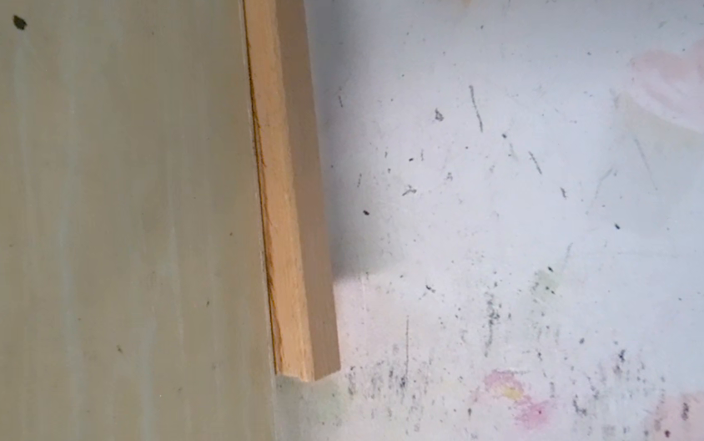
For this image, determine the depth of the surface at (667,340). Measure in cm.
Estimated at 24.5 cm.
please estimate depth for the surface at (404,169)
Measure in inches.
That's 10.1 in.
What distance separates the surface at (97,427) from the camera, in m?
0.150 m or so.
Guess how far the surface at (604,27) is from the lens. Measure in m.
It's 0.247 m away.
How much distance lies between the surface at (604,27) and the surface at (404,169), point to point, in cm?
About 9.1 cm, straight-line.
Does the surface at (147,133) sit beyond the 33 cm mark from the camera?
nope
